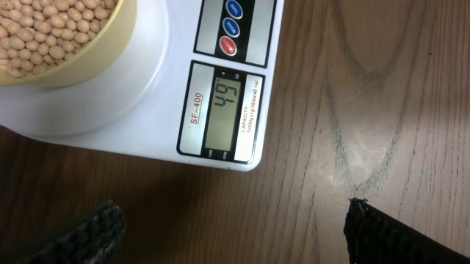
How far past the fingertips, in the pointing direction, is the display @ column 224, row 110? Approximately 9.3 centimeters.
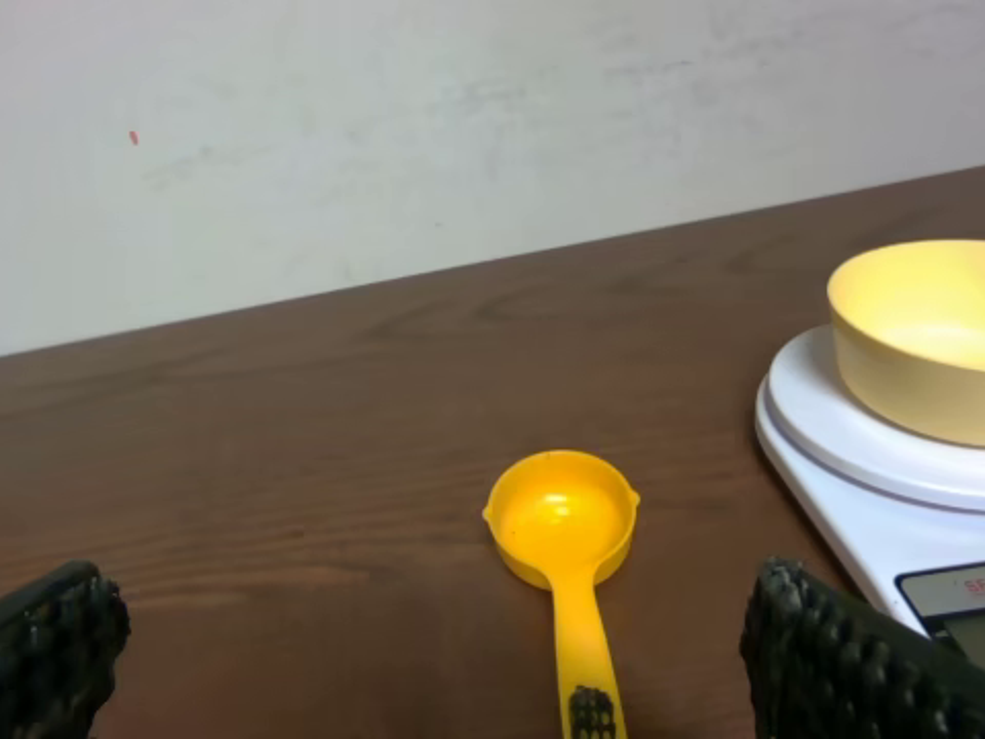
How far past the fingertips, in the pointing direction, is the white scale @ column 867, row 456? Approximately 16.6 centimeters.
